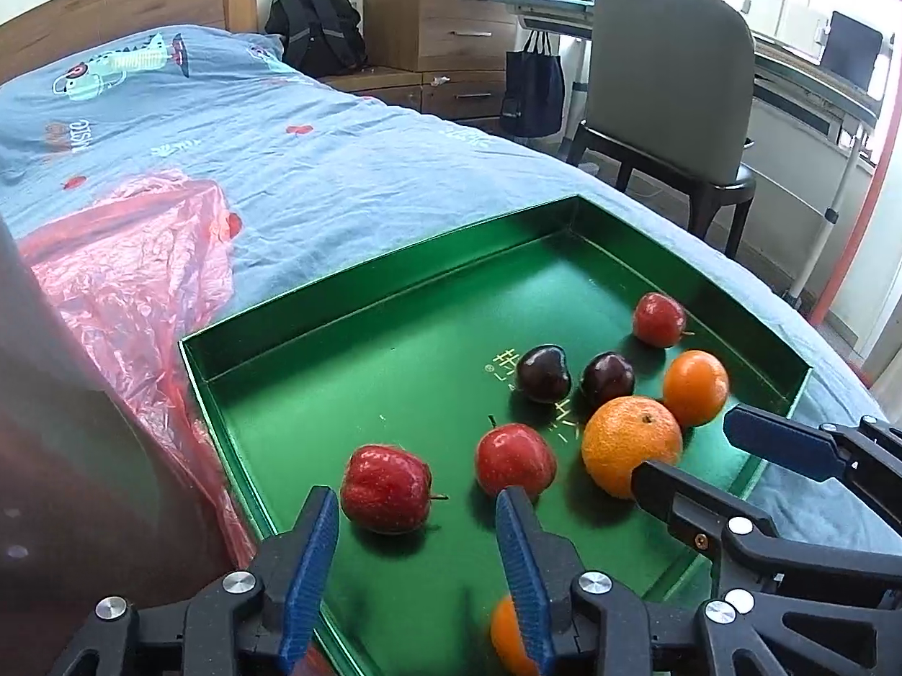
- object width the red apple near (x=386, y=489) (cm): 3.5
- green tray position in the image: (x=382, y=302)
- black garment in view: no
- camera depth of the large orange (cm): 16.0
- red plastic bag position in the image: (x=123, y=302)
